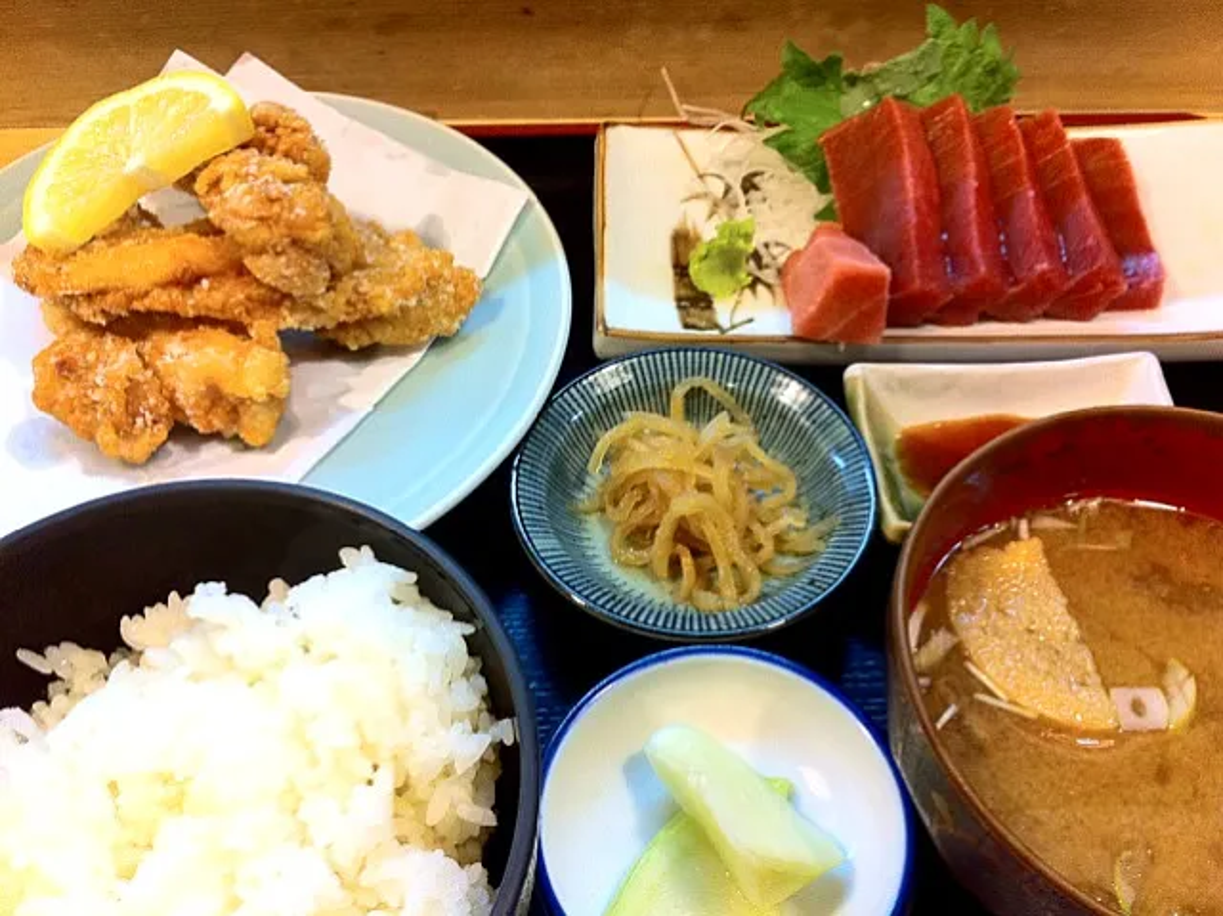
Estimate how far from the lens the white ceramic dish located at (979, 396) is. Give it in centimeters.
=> 46.2 cm
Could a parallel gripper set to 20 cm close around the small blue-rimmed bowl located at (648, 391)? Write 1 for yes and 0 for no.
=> 1
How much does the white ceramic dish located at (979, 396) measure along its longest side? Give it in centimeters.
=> 8.4 cm
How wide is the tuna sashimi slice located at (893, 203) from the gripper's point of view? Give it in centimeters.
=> 3.0 cm
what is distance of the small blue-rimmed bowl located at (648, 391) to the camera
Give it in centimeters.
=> 45.2 cm
